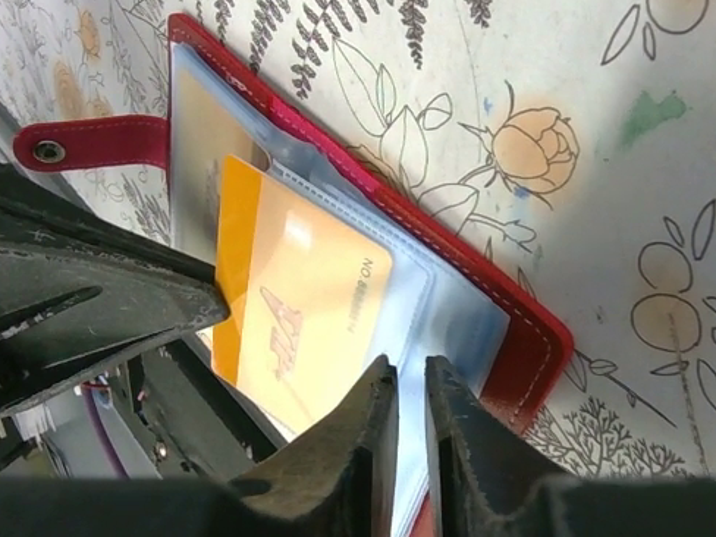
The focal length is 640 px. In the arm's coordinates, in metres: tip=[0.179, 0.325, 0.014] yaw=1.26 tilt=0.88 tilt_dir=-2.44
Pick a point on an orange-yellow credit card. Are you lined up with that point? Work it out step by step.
Orange-yellow credit card: at (302, 270)
Going straight down, the gripper lands at: (421, 361)
Offset right in the picture ≈ -0.039 m
Offset up in the picture ≈ 0.013 m
Picture right, in the arm's axes = (cos(yaw), sin(yaw)) = (cos(1.26), sin(1.26)) = (0.306, 0.952)
Picture up, in the arm's axes = (-sin(yaw), cos(yaw)) = (-0.952, 0.306)
Move = offset right × picture right + offset up × picture up = -0.039 × (0.306, 0.952) + 0.013 × (-0.952, 0.306) = (-0.024, -0.033) m
Goal = tip + move = (0.179, 0.325) + (-0.024, -0.033) = (0.155, 0.292) m
Distance to move = √((-0.024)² + (-0.033)²) = 0.041 m
Lined up (within 0.02 m)? 0.041 ≥ 0.02, so no
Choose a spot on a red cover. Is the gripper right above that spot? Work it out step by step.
Red cover: at (126, 138)
Going straight down, the gripper lands at: (421, 361)
Offset right in the picture ≈ -0.137 m
Offset up in the picture ≈ 0.033 m
Picture right, in the arm's axes = (cos(yaw), sin(yaw)) = (cos(1.26), sin(1.26)) = (0.306, 0.952)
Picture up, in the arm's axes = (-sin(yaw), cos(yaw)) = (-0.952, 0.306)
Move = offset right × picture right + offset up × picture up = -0.137 × (0.306, 0.952) + 0.033 × (-0.952, 0.306) = (-0.073, -0.120) m
Goal = tip + move = (0.179, 0.325) + (-0.073, -0.120) = (0.106, 0.205) m
Distance to move = √((-0.073)² + (-0.120)²) = 0.140 m
Lined up (within 0.02 m)? 0.140 ≥ 0.02, so no
